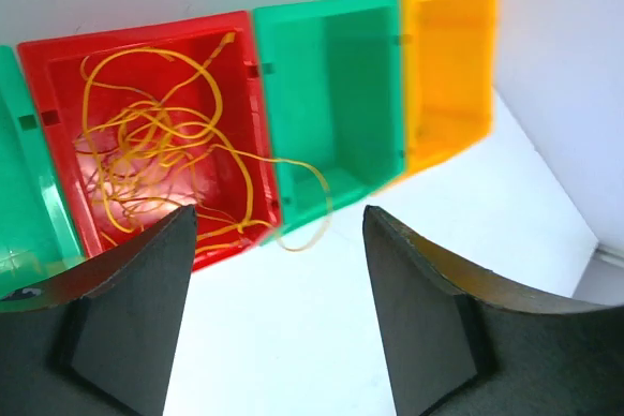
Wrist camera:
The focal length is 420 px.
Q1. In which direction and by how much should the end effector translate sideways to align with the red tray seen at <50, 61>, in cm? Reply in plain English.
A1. The lateral shift required before the jaws line up with the red tray seen at <50, 61> is 10.6 cm left.

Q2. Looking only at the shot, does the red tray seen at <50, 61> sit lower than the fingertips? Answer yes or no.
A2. No.

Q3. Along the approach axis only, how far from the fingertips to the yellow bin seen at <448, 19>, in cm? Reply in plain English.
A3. Along the gripper's pointing direction, the yellow bin seen at <448, 19> lies ahead of the fingertips by 26.6 cm.

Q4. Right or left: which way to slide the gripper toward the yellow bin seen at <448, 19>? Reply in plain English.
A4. To grasp the yellow bin seen at <448, 19>, the jaws have to slide right.

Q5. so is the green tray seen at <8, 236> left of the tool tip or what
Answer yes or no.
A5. Yes.

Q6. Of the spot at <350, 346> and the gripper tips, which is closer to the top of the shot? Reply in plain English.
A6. The gripper tips are nearer the top of the shot than the spot at <350, 346>.

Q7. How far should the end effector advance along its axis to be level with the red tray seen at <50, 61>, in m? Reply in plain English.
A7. The gripper's remaining advance to be level with the red tray seen at <50, 61> is 0.077 m.

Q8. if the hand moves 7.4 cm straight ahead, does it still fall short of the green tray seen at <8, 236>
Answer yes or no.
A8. No.

